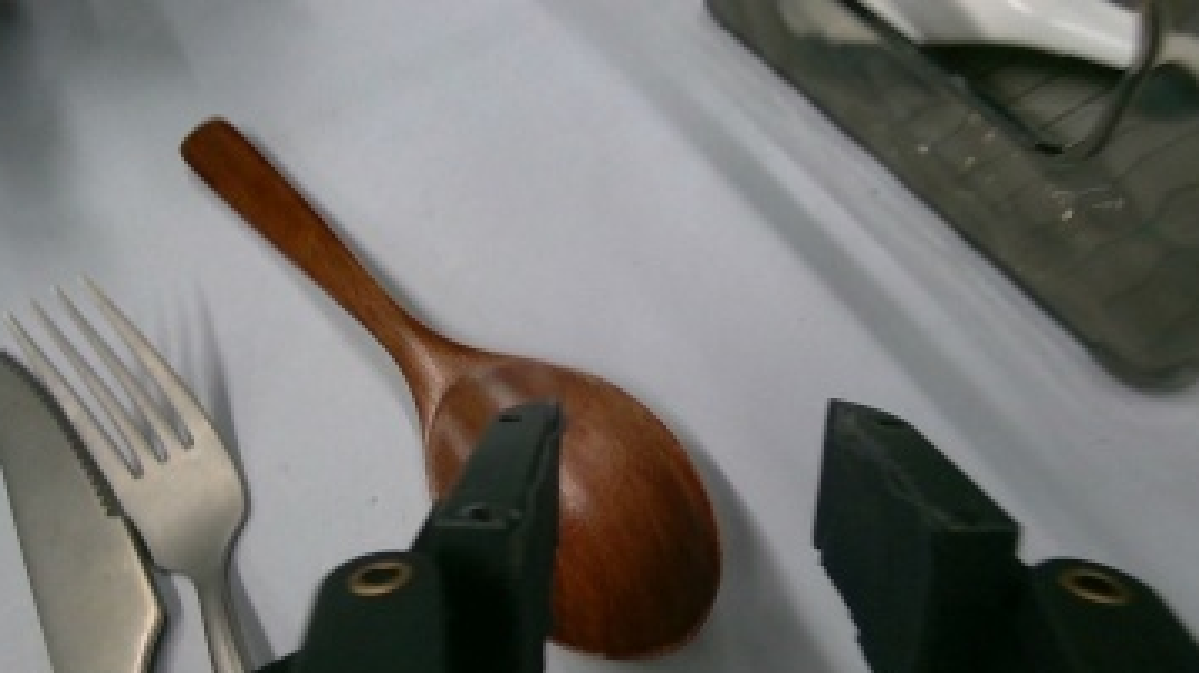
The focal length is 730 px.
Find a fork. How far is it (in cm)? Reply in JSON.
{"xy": [169, 463], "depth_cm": 15.3}
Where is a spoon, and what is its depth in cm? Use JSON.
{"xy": [638, 554], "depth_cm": 10.2}
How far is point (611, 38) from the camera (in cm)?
19.6
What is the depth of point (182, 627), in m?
0.137
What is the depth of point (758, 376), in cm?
14.4
